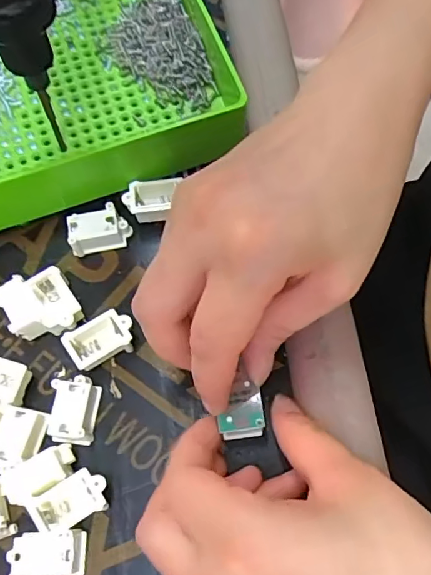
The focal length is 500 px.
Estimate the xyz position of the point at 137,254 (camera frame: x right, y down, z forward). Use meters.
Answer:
(-0.039, -0.015, 0.263)

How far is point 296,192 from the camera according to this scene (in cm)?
16.5

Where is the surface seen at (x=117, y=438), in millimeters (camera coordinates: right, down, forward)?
(-43, 67, 216)

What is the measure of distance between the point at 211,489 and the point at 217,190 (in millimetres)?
99

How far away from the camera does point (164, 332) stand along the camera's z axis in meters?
0.185

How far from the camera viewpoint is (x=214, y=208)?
0.163 meters

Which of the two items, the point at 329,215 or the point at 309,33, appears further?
the point at 309,33

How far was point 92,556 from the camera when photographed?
0.641ft

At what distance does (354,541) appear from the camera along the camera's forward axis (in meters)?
0.136

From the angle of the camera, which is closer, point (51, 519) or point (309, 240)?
point (309, 240)

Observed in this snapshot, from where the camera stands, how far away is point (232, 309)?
0.535 ft

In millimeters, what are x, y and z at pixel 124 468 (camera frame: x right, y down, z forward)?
(-39, 79, 210)

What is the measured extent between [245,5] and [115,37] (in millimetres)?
78

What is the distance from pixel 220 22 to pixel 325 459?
0.260 meters

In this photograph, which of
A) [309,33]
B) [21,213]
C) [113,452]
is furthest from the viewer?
[309,33]

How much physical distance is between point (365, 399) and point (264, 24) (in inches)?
8.51

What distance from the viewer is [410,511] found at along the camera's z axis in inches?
5.71

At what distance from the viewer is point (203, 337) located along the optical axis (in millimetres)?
173

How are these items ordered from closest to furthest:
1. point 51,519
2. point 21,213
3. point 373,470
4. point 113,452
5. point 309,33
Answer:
1. point 373,470
2. point 51,519
3. point 113,452
4. point 21,213
5. point 309,33

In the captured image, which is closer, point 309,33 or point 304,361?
point 304,361

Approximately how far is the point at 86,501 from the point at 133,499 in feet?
0.067

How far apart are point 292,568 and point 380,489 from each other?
40 millimetres

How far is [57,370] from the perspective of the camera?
23.2 cm
